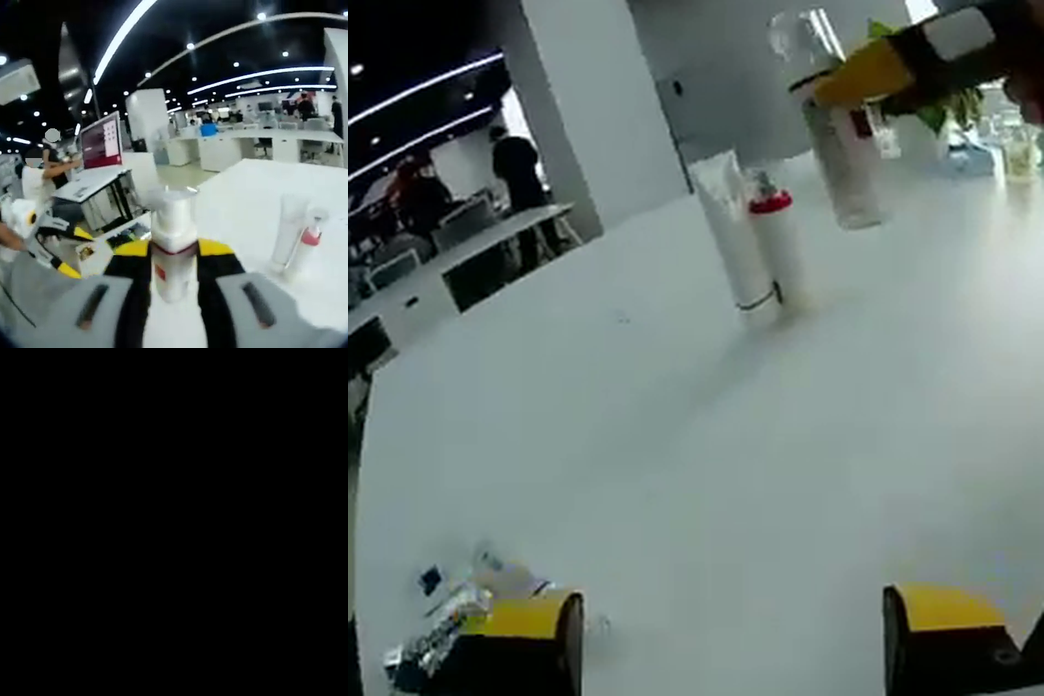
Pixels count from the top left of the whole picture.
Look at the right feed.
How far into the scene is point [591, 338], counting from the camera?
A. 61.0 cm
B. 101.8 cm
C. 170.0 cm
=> A
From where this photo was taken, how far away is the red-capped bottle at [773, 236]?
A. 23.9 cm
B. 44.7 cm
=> B
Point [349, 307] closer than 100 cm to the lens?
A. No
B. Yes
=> A
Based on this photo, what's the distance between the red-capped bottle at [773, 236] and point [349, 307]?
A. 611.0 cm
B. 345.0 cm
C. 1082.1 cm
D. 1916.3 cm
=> B
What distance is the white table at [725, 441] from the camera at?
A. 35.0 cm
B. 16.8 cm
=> A
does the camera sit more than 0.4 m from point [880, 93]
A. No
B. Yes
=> A
